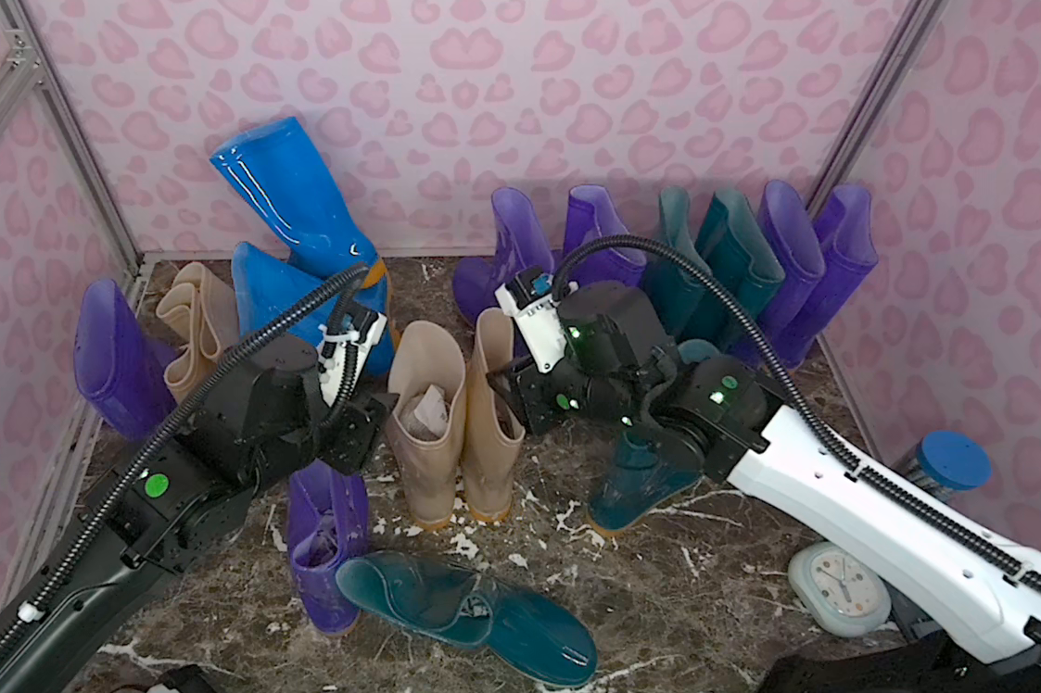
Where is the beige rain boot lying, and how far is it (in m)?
(426, 396), 0.811 m
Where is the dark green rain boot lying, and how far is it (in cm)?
(532, 635), 77.3 cm
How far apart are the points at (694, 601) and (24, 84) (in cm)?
108.2
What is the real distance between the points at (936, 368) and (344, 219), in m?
0.846
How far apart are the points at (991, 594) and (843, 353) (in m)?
0.815
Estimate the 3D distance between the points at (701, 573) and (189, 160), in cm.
96.5
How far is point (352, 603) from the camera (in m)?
0.621
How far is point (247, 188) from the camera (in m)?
0.992
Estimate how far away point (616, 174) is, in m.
1.148
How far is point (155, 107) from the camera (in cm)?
105.6
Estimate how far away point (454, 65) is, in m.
1.003
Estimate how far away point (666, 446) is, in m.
0.506
